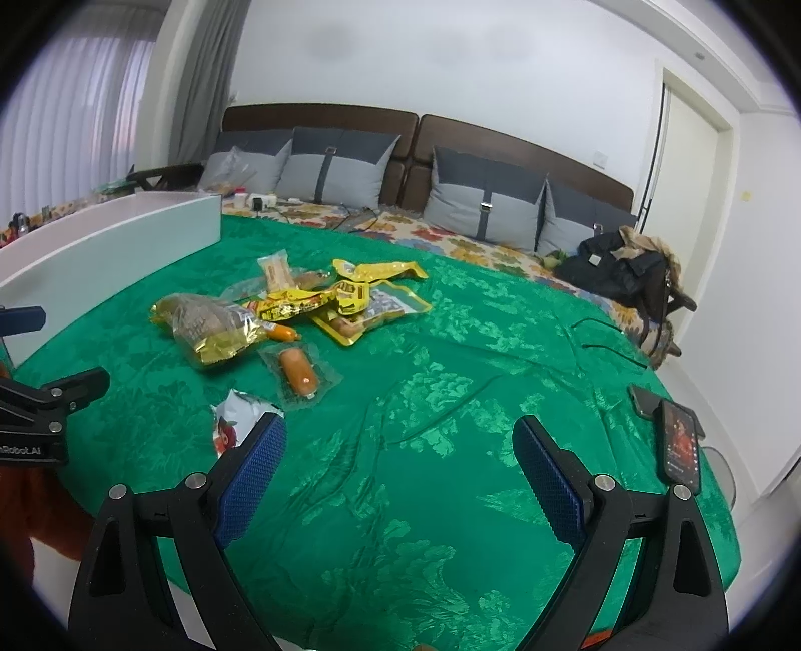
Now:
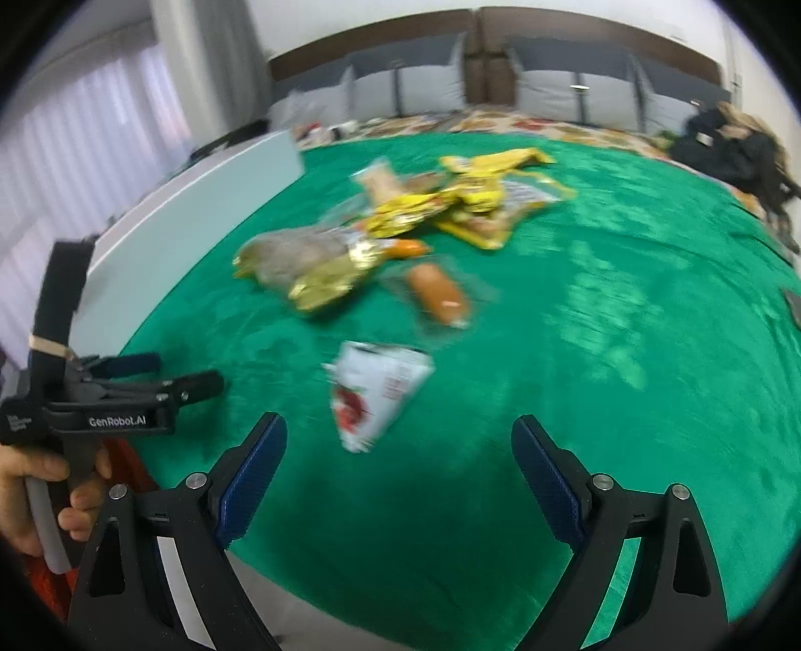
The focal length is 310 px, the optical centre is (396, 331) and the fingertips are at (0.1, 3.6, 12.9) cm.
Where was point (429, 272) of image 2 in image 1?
[295, 354]
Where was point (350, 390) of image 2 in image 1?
[228, 423]
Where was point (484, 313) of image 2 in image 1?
[329, 391]
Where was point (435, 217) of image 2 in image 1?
[310, 312]
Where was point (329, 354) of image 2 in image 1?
[213, 400]
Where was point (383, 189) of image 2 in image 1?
[277, 279]
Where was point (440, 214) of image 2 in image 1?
[314, 311]
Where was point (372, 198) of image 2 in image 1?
[267, 284]
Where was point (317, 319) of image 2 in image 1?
[207, 372]
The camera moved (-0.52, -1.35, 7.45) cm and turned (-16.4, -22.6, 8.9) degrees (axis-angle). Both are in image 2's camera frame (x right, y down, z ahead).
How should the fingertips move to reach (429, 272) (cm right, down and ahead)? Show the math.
Match in image 1: (295, 354)
Lens distortion: too large to triangulate
Depth by eye ≈ 21.2 cm
Right of the camera = (x − centre x) × depth ÷ focal length = (429 − 396) × 21.2 ÷ 310 = 2.3 cm
Down from the camera = (y − centre y) × depth ÷ focal length = (272 − 331) × 21.2 ÷ 310 = -4.0 cm
From the fingertips = (right, down, depth) − fingertips = (2.3, -4.0, 21.2) − (0.1, 3.6, 12.9) = (2.2, -7.6, 8.3) cm
If I closed now, would that point be between the fingertips? no
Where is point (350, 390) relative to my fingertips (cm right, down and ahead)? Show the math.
Match in image 1: (228, 423)
Lens distortion: too large to triangulate
Depth by eye ≈ 14.4 cm
Right of the camera = (x − centre x) × depth ÷ focal length = (350 − 396) × 14.4 ÷ 310 = -2.1 cm
Down from the camera = (y − centre y) × depth ÷ focal length = (390 − 331) × 14.4 ÷ 310 = 2.7 cm
From the fingertips = (right, down, depth) − fingertips = (-2.1, 2.7, 14.4) − (0.1, 3.6, 12.9) = (-2.2, -0.9, 1.5) cm
If I closed now, would that point be between the fingertips? no
